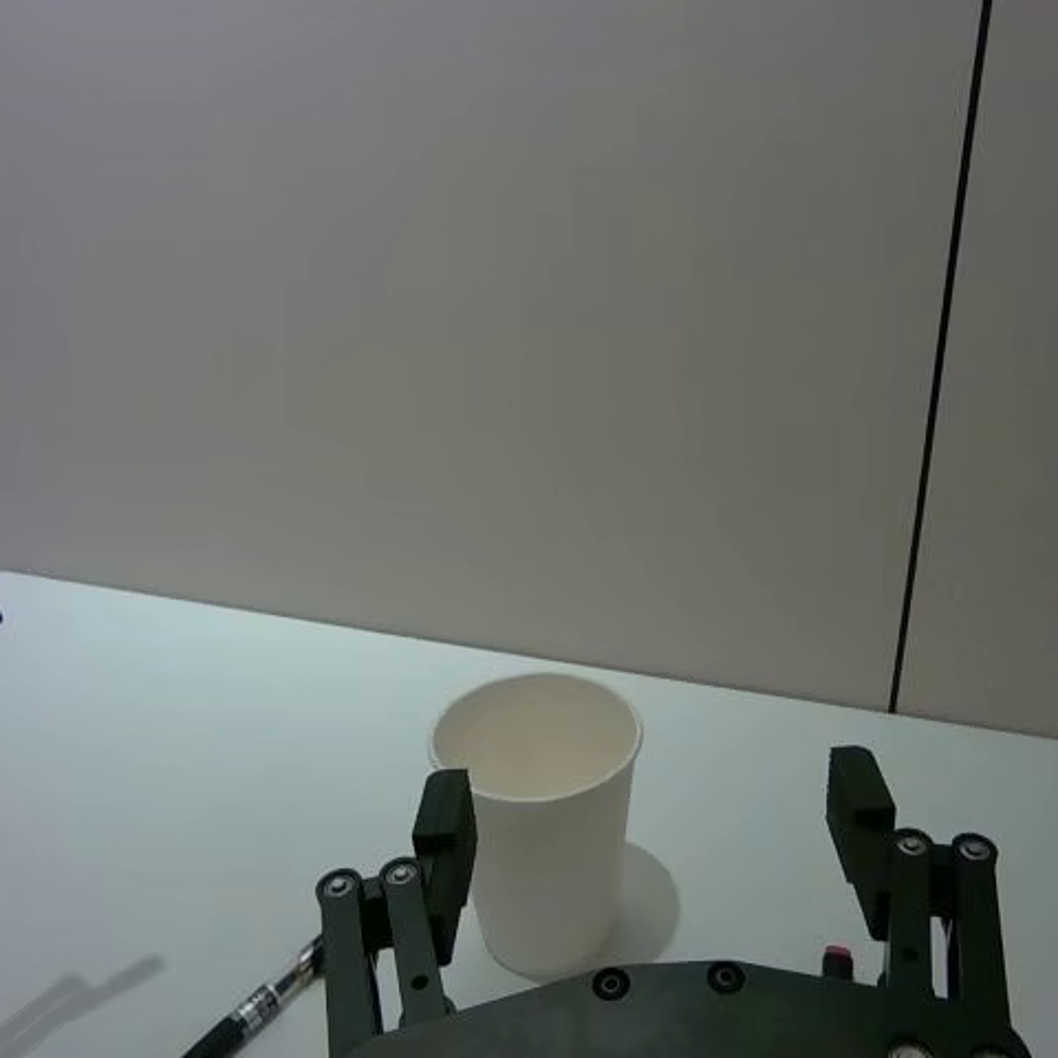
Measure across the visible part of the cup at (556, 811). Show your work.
Actual size ≈ 12.5 cm
Opposite edges: (517, 677), (597, 950)
Apparent size = √((597 − 517)² + (950 − 677)²) = 284 px
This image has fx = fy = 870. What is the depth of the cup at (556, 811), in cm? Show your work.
Distance = focal length × actual size ÷ apparent size = 870 × 12.5 ÷ 284 = 38.3 cm
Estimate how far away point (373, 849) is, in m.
0.466
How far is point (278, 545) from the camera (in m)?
0.659
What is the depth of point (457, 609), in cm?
63.7
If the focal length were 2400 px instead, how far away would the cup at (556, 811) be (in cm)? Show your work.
Distance = focal length × actual size ÷ apparent size = 2400 × 12.5 ÷ 284 = 105.6 cm
